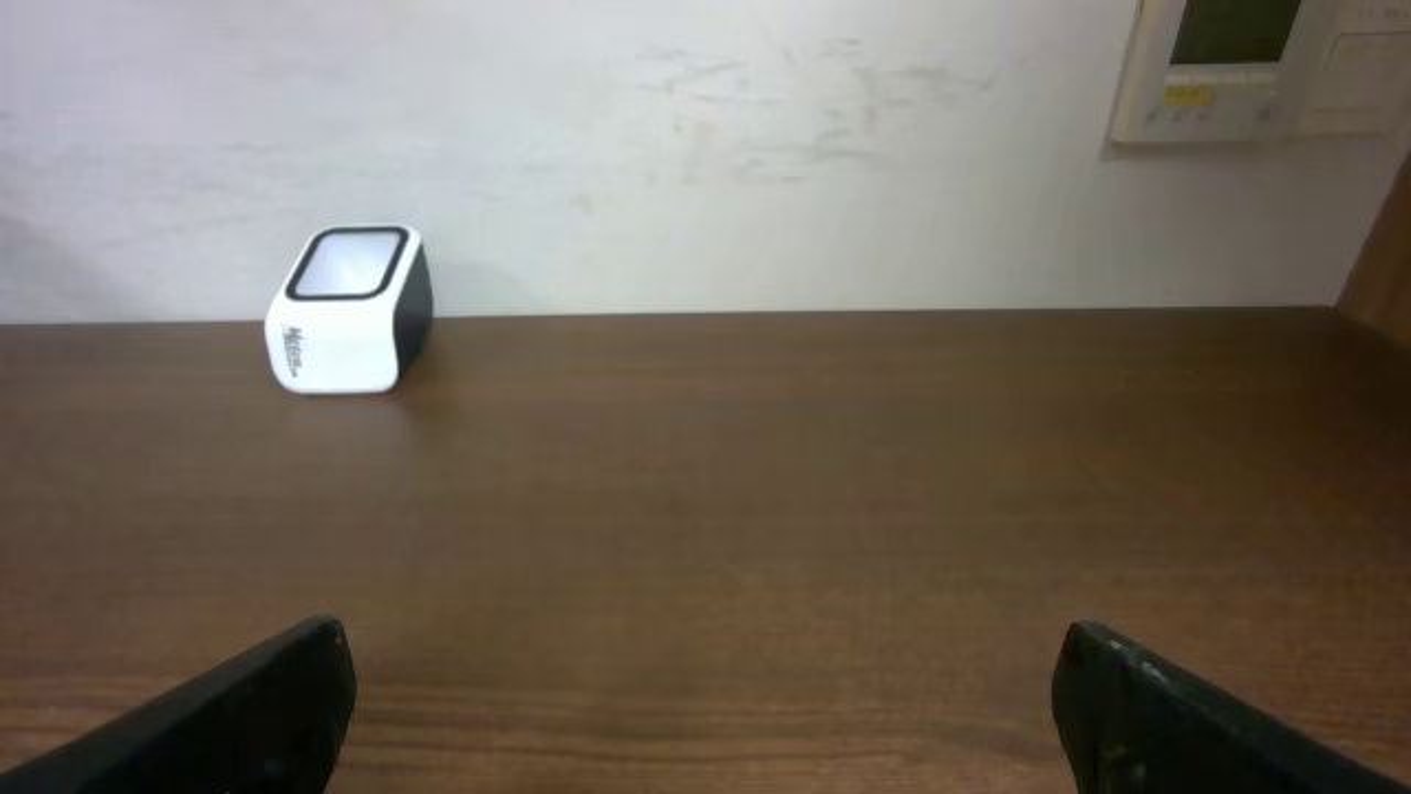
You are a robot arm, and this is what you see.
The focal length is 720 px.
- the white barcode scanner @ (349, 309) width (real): 11.5 cm
